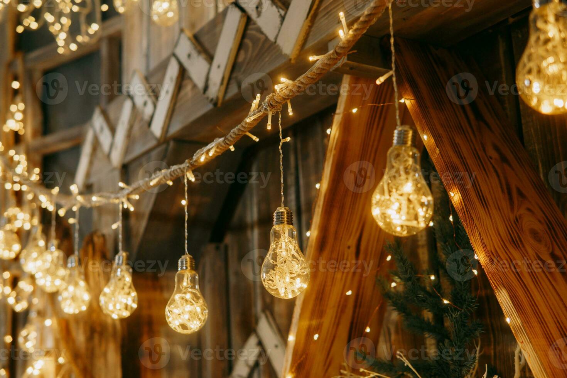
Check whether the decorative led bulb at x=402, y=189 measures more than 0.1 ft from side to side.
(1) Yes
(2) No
1

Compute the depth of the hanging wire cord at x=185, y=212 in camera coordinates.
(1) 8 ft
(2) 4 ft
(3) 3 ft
2

